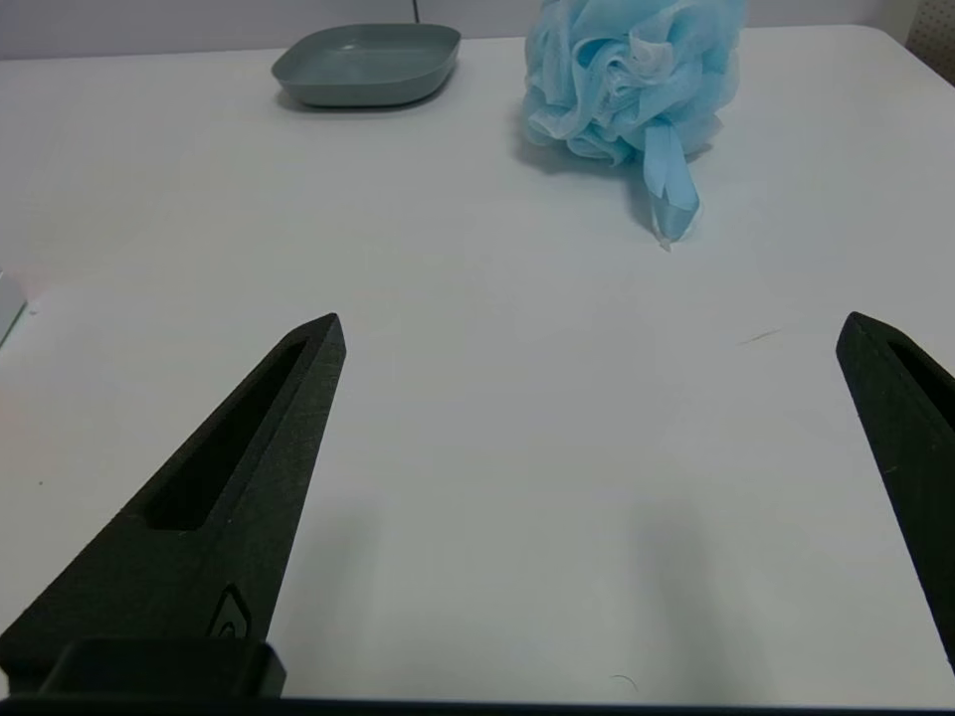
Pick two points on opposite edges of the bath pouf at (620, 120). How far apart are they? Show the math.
True size ≈ 10.8 cm
Edge pixels: (526, 119), (716, 122)
Size in the image = √((716 − 526)² + (122 − 119)²) = 190 px
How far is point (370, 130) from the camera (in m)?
0.440
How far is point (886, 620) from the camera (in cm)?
18.4
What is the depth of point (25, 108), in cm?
49.7
